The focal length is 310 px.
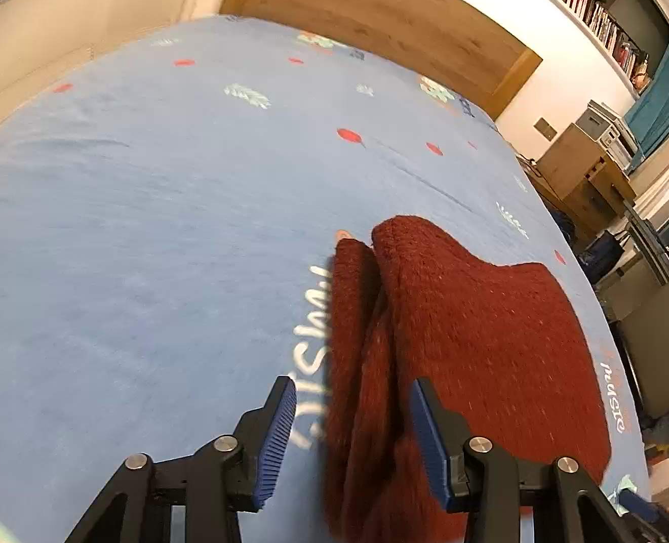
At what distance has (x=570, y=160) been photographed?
4.369 ft

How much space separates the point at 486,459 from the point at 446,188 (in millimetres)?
492

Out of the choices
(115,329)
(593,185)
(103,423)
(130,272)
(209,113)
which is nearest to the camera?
(103,423)

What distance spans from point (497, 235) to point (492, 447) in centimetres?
47.4

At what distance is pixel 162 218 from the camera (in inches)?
9.16

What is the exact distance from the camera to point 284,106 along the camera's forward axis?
45.4 centimetres

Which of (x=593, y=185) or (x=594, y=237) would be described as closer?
(x=593, y=185)

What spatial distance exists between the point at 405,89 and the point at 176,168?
935 millimetres

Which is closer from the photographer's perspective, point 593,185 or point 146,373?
point 146,373

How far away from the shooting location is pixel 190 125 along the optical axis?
1.089 ft

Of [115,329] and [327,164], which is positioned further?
[327,164]

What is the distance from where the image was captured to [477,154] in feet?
2.423

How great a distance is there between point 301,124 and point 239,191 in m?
0.204

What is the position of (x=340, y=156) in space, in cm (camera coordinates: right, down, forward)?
(0.7, -15.8, 40.6)

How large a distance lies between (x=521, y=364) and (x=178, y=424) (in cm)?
21.3

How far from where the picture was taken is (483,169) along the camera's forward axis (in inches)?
26.65

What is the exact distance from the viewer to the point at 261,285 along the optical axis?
232 mm

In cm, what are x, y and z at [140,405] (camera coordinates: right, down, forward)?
(-11.8, 7.6, 14.5)

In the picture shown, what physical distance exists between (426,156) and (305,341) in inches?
18.69

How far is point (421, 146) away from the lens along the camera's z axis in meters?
0.573

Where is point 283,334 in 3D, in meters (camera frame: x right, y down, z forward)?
(-0.036, 0.044, 0.213)

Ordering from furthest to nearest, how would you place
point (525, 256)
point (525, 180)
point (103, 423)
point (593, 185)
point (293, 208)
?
1. point (593, 185)
2. point (525, 180)
3. point (525, 256)
4. point (293, 208)
5. point (103, 423)

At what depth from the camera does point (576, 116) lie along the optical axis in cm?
129.3
